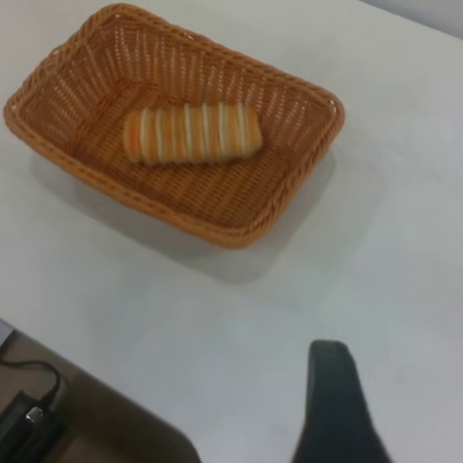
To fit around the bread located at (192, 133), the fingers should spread 60 mm.
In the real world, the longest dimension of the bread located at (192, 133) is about 142 mm.
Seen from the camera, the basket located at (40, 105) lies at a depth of 599 mm.
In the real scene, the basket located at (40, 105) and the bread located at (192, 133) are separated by 156 mm, point to point.
